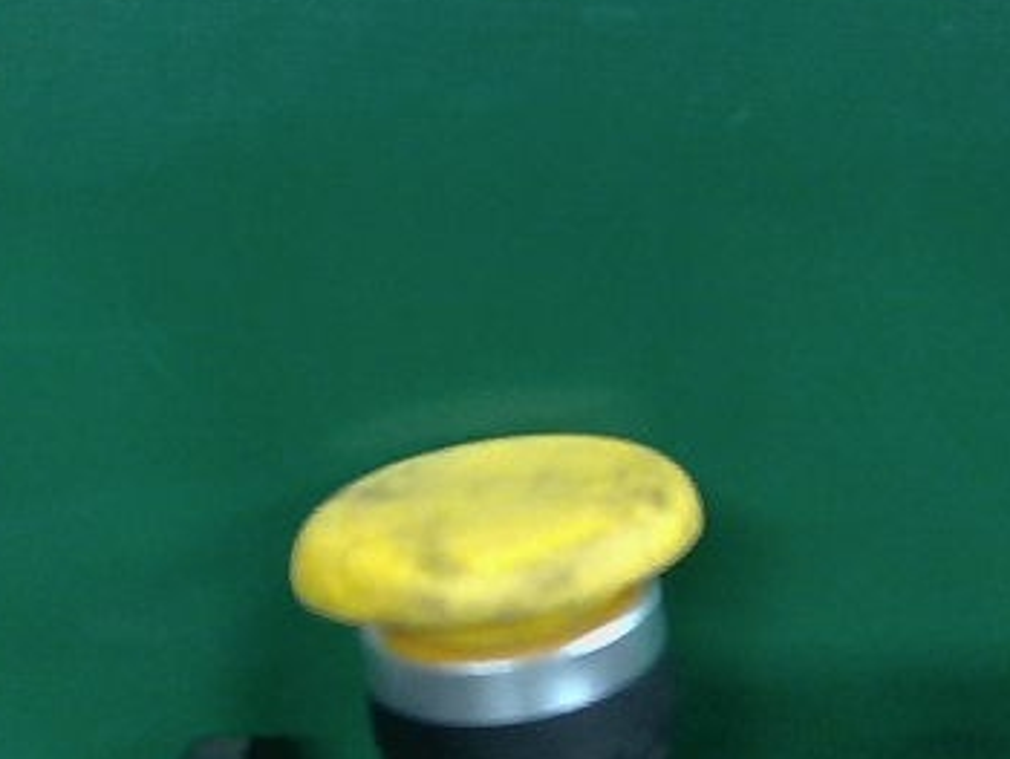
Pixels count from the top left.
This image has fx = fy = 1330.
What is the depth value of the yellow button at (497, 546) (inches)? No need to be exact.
From where the picture was taken, the yellow button at (497, 546) is about 5 inches away.
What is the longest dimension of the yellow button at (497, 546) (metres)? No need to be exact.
The real-world length of the yellow button at (497, 546) comes to approximately 0.04 metres.
